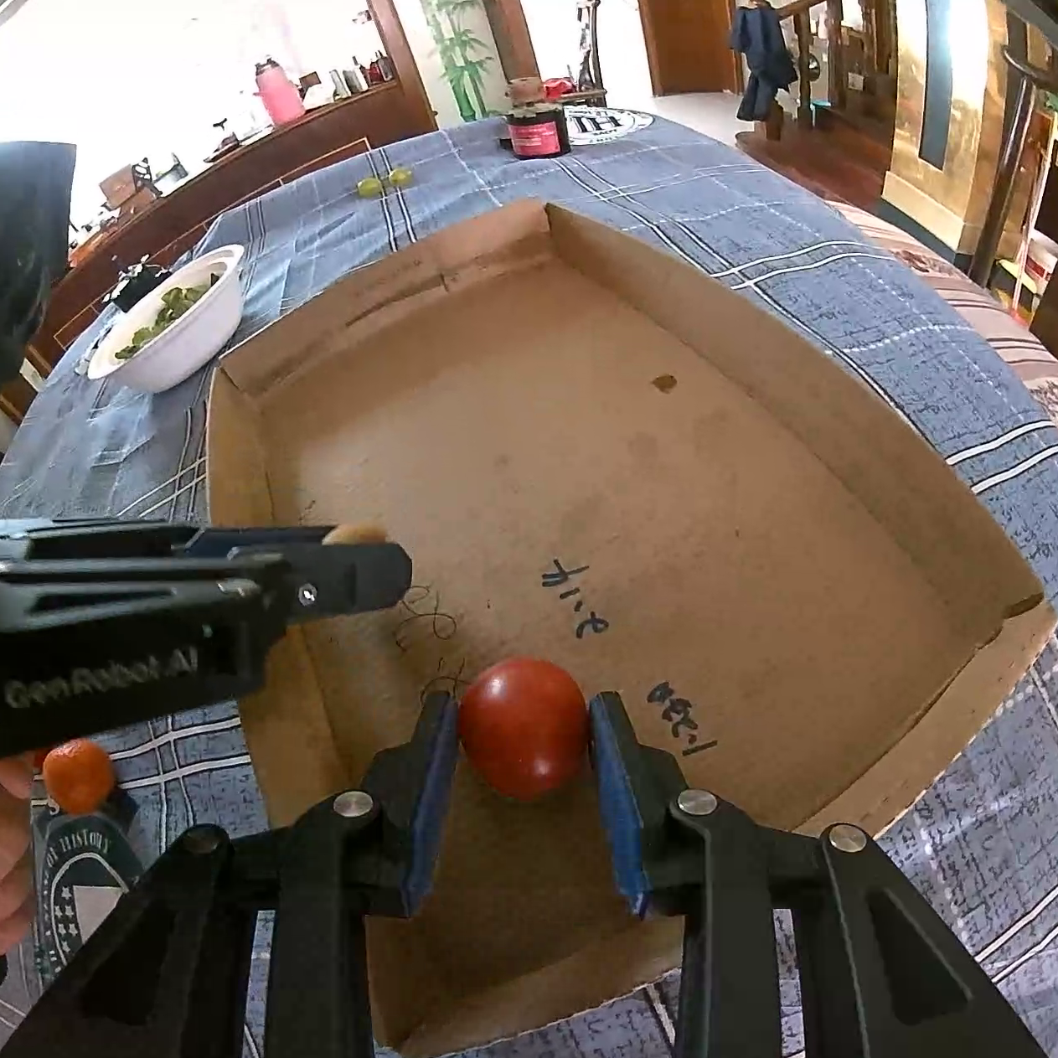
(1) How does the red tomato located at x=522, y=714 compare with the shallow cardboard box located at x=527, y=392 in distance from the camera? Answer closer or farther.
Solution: closer
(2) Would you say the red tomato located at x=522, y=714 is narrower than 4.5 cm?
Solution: Yes
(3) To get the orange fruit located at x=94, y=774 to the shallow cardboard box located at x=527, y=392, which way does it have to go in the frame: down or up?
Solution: up
